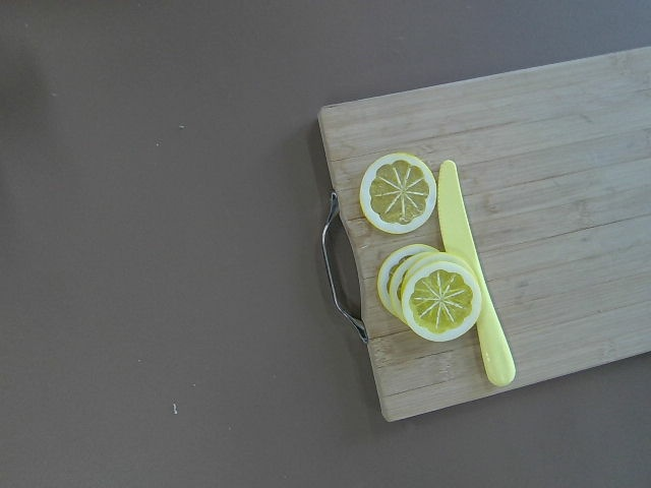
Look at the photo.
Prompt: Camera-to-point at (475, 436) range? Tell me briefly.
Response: Close to 14.7in.

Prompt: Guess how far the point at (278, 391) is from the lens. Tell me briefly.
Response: About 14.1in from the camera.

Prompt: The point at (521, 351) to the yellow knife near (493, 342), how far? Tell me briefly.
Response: It comes to 1.2in.

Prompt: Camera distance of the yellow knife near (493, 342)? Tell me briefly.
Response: Approximately 13.9in.

